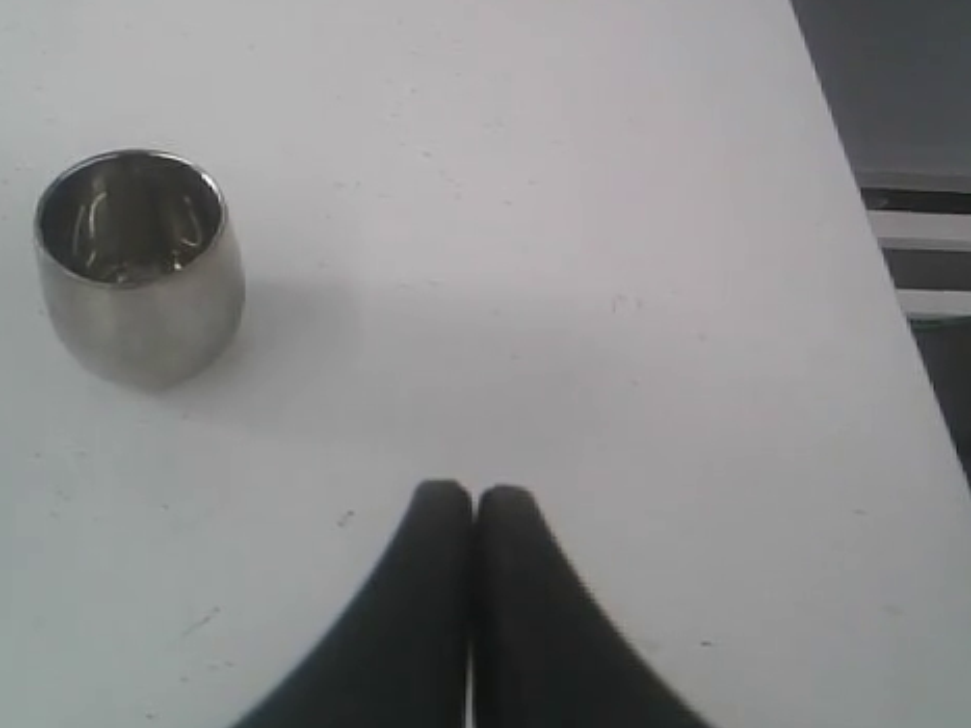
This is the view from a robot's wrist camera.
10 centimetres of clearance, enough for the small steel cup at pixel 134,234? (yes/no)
yes
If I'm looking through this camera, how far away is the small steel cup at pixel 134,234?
~0.416 metres
